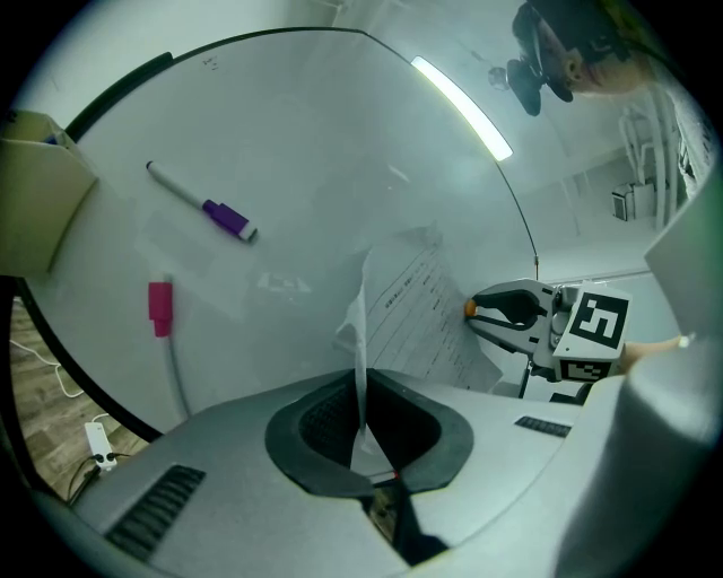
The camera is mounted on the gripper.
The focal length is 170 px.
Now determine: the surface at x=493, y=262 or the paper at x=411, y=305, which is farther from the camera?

surface at x=493, y=262

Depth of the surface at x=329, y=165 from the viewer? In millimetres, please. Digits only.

143

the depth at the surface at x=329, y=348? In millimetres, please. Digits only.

134

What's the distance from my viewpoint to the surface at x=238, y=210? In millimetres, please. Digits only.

107

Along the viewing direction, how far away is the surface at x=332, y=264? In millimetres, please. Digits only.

140

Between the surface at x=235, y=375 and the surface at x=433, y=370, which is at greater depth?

surface at x=433, y=370

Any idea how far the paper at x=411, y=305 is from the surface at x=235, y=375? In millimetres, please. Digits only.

167

